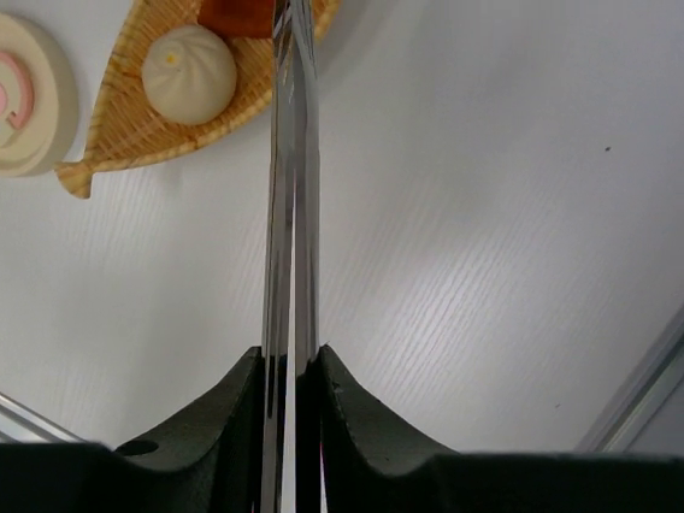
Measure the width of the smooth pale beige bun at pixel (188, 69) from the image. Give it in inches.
Best guess: 2.3 inches.

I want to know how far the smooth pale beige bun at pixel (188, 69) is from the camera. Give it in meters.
I'd estimate 0.276 meters.

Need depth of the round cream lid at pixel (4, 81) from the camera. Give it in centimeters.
Roughly 34.1 centimeters.

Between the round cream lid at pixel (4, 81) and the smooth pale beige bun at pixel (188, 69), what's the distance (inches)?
Straight line: 6.5 inches.

